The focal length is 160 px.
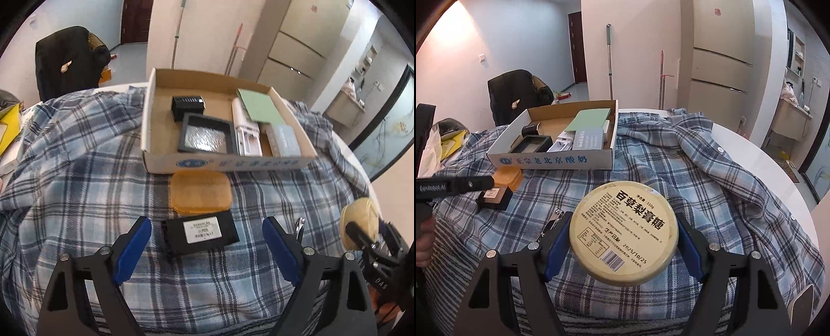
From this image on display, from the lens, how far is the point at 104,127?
17.6 cm

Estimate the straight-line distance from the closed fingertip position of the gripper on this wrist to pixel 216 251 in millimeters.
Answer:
41

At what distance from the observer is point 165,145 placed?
185mm

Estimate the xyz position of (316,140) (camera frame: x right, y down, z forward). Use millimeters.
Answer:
(229, -70, 268)

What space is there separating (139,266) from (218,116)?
22.7 cm

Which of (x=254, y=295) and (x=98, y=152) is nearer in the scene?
(x=254, y=295)

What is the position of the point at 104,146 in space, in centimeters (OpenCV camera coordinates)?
(-12.3, -3.4, 16.1)

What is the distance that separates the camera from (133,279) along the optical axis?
0.107 m

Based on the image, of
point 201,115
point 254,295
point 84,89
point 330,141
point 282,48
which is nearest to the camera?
point 254,295

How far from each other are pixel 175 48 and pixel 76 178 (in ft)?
4.917

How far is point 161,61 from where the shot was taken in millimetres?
1191

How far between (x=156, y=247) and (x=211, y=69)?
164.0 centimetres

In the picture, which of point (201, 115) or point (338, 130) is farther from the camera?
point (338, 130)

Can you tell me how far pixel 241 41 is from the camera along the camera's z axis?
1063 mm

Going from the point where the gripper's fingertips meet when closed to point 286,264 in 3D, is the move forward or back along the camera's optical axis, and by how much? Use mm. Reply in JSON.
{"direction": "back", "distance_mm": 65}

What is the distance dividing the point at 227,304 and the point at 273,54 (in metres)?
1.305

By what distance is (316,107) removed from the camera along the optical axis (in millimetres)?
1313

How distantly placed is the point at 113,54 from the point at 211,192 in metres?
3.536

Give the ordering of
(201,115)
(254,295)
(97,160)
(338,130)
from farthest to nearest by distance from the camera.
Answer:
(338,130), (201,115), (97,160), (254,295)

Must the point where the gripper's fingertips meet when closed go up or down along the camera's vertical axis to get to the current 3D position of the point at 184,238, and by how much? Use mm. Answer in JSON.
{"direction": "down", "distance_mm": 19}

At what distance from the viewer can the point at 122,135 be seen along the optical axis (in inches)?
6.97

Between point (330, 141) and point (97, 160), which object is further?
point (330, 141)

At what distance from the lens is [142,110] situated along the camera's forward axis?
21.6 centimetres

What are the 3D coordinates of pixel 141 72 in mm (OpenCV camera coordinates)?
(-858, -1338, 1655)

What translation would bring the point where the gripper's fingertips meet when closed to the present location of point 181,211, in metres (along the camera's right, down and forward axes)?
(-0.023, -0.001, 0.013)

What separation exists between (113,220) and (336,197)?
33.5cm

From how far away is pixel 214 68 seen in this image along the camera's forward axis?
1.323m
